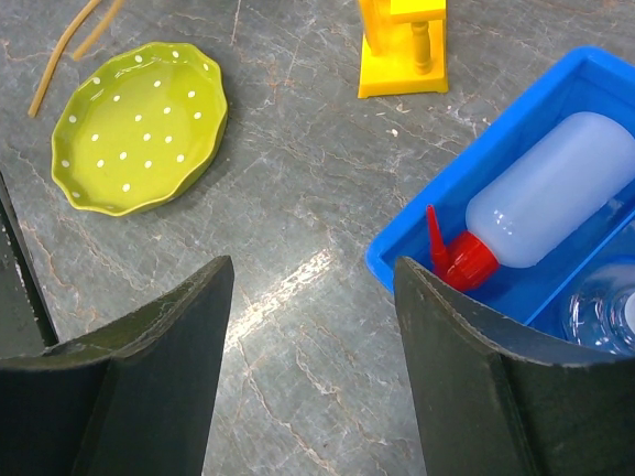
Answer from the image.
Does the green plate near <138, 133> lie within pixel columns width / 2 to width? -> no
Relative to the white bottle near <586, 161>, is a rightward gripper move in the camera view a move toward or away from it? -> toward
